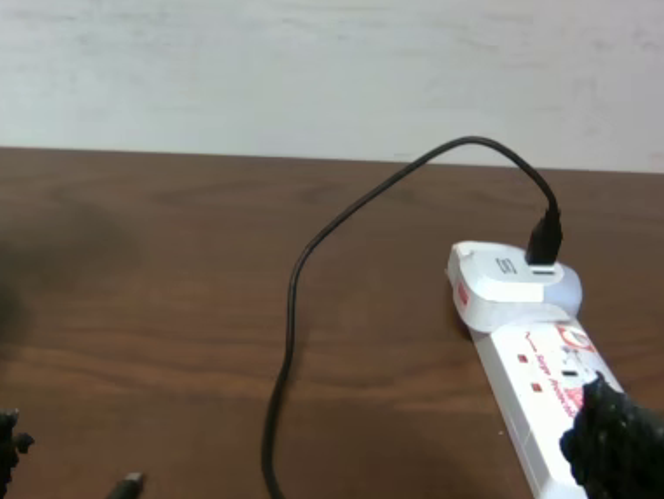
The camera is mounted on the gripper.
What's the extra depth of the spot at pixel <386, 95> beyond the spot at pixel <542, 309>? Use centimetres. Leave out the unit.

23.9

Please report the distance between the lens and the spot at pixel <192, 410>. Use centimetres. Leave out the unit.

30.7

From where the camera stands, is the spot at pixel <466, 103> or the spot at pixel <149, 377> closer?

spot at pixel <149, 377>

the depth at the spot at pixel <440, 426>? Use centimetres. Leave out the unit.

31.2

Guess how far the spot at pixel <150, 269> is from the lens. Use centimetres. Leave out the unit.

41.7

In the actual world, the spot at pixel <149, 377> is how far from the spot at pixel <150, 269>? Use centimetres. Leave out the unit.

11.4

